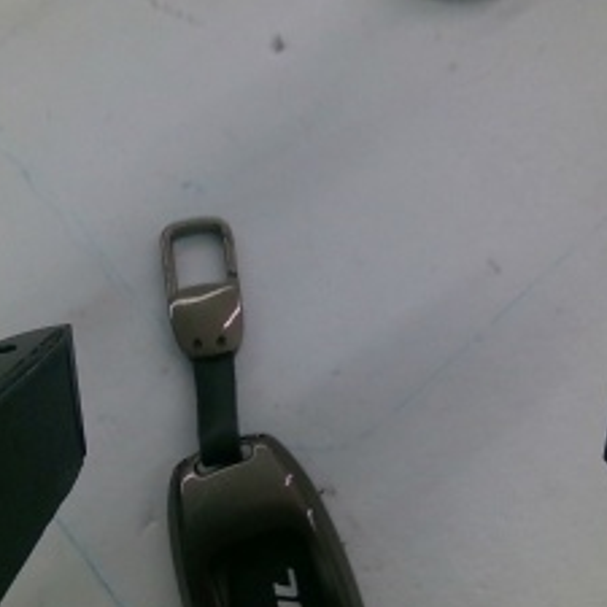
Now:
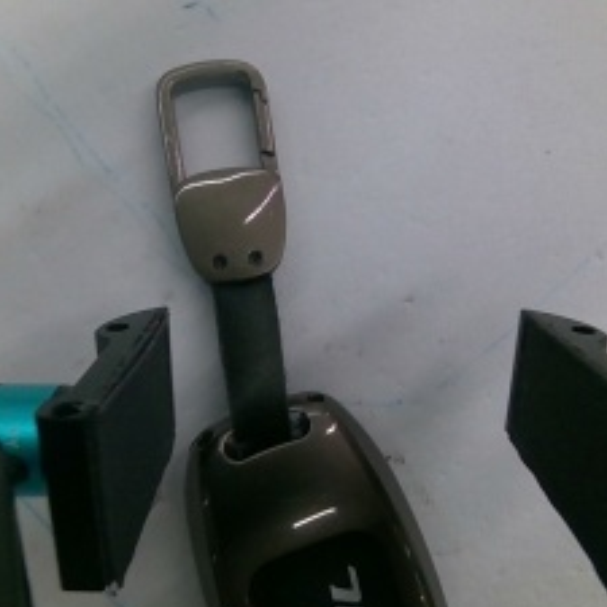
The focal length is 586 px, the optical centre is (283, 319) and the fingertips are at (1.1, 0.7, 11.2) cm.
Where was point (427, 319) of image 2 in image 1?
[350, 387]
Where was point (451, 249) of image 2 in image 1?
[366, 336]
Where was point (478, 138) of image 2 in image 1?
[383, 261]
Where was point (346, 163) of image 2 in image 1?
[289, 280]
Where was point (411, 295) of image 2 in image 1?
[337, 369]
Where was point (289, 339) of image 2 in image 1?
[246, 398]
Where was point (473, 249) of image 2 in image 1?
[382, 336]
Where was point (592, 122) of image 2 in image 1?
[465, 248]
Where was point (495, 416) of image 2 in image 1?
[405, 460]
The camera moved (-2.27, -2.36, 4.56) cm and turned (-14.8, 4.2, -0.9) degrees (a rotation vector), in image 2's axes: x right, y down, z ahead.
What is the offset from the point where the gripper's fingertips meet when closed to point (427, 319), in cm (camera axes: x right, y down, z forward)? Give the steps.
In image 1: (350, 387)
Lens distortion: small
With the camera's turn undone = (350, 387) rotated by (14.8, -4.2, 0.9) degrees = (307, 235)
Disparity in x = 307 − 427 = -120 px
Pixels from centre = 307 − 283 = 24 px
Depth = (focal length × move right − pixels from centre × move ahead) / disparity = (586 × (-2.27) − 24 × 4.56) / (-120) = (-1330.22 − 109.44) / (-120) = -1439.66 / (-120) = 12.0 cm
Right of the camera = (x − centre x) × depth / focal length = (427 − 283) × 12.0 / 586 = 2.9 cm
Down from the camera = (y − centre y) × depth / focal length = (319 − 319) × 12.0 / 586 = 0.0 cm
Offset = (right, down, depth) − fingertips = (2.9, 0.0, 12.0) − (1.1, 0.7, 11.2) = (1.8, -0.7, 0.8) cm
Would the fingertips close on that exact spot? maybe
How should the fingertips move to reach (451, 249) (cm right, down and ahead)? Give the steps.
In image 1: (366, 336)
Lens distortion: small
With the camera's turn undone = (366, 336) rotated by (14.8, -4.2, 0.9) degrees = (325, 184)
Disparity in x = 325 − 451 = -126 px
Pixels from centre = 325 − 283 = 42 px
Depth = (focal length × move right − pixels from centre × move ahead) / disparity = (586 × (-2.27) − 42 × 4.56) / (-126) = (-1330.22 − 191.52) / (-126) = -1521.74 / (-126) = 12.1 cm
Right of the camera = (x − centre x) × depth / focal length = (451 − 283) × 12.1 / 586 = 3.5 cm
Down from the camera = (y − centre y) × depth / focal length = (249 − 319) × 12.1 / 586 = -1.4 cm
Offset = (right, down, depth) − fingertips = (3.5, -1.4, 12.1) − (1.1, 0.7, 11.2) = (2.4, -2.1, 0.9) cm
Would the fingertips close on that exact spot? maybe
